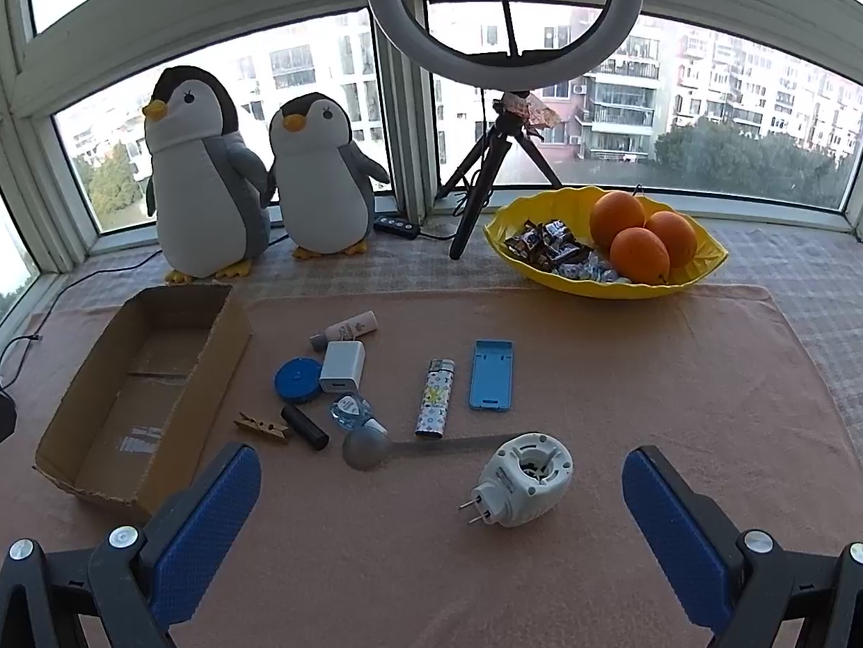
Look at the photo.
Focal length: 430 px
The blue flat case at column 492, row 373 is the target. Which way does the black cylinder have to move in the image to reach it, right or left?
right
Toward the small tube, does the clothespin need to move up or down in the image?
up
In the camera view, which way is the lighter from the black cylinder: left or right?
right
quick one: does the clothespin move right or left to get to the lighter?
right
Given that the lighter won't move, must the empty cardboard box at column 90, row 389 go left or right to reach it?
right
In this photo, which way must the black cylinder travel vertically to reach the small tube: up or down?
up
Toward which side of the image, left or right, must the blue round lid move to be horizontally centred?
right
